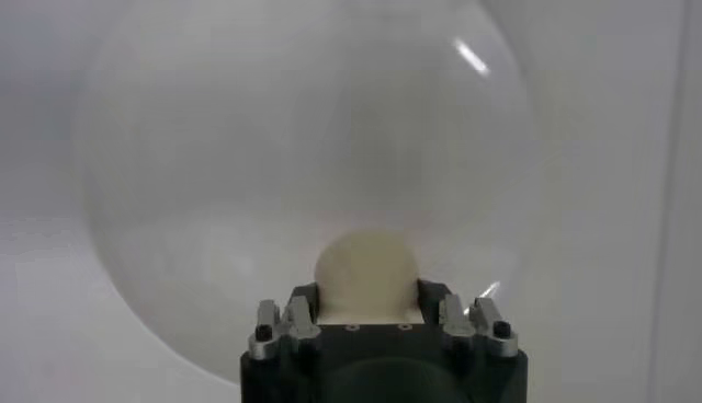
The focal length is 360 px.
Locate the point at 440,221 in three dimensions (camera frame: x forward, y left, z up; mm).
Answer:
(278, -66, -10)

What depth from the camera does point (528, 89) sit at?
0.28 metres

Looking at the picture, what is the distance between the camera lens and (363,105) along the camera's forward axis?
259 mm

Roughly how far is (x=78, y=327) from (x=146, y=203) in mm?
99

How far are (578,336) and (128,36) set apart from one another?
0.42 metres

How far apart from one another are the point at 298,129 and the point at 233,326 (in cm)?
15.0

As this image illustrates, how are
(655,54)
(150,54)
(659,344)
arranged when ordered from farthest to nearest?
1. (659,344)
2. (655,54)
3. (150,54)

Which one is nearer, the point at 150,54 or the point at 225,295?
the point at 150,54

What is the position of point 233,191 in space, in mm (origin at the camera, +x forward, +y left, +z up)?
(251, 84, 12)

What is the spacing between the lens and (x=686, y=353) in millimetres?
322

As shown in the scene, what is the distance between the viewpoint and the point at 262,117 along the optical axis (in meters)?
0.25

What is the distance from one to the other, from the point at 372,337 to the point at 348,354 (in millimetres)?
15

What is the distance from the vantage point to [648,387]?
0.34m

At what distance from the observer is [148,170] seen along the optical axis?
0.24 metres

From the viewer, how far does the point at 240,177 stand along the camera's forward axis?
0.824ft

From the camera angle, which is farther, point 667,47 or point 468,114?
point 667,47

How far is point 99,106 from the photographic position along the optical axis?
218 mm
